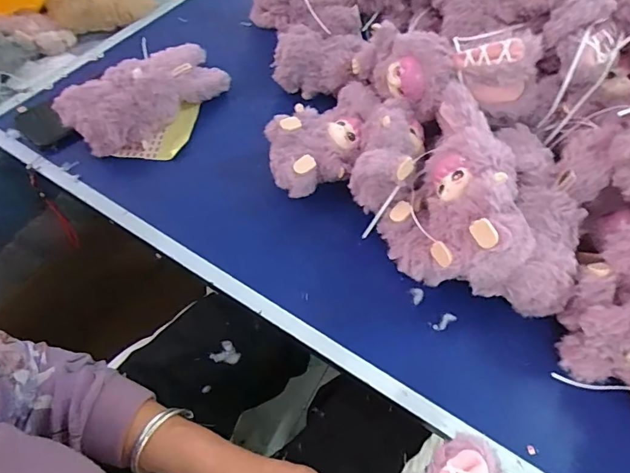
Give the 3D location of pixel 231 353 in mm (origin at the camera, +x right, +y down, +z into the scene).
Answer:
(-102, 143, 548)

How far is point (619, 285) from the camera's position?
17.07 inches

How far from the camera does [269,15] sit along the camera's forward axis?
761 mm

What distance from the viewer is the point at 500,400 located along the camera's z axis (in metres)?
0.44

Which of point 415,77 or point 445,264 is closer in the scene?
point 445,264

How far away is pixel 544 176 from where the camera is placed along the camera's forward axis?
485 mm

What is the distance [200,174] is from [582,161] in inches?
17.73

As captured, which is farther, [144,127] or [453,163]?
[144,127]

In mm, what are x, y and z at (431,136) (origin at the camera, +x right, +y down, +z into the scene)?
(151, -129, 582)

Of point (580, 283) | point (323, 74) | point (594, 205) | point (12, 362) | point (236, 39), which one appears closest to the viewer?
point (12, 362)

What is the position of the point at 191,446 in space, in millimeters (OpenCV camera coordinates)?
(-110, 186, 397)

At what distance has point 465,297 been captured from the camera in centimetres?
48.5

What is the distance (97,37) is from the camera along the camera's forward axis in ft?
2.44

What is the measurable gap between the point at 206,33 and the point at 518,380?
69.9cm

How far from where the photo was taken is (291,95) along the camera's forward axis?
0.68m

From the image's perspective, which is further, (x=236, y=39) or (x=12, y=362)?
(x=236, y=39)

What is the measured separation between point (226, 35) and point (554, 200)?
57.7 cm

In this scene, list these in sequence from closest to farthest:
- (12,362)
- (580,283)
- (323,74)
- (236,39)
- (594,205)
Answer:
1. (12,362)
2. (580,283)
3. (594,205)
4. (323,74)
5. (236,39)

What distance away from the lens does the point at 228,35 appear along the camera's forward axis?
2.491 feet

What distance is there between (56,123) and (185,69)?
7.19 inches

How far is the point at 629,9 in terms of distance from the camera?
47.7cm

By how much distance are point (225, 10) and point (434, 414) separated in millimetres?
713

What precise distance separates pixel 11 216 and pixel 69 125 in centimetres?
21.6
